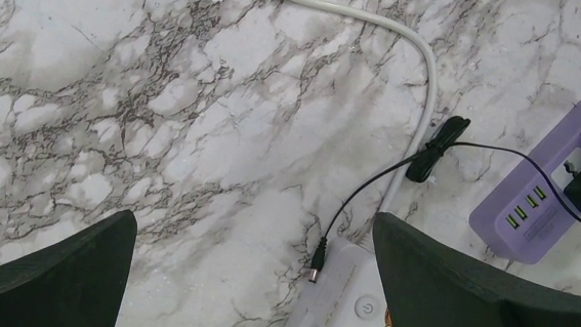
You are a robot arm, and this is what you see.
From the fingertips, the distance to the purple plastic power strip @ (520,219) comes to 0.247 m.
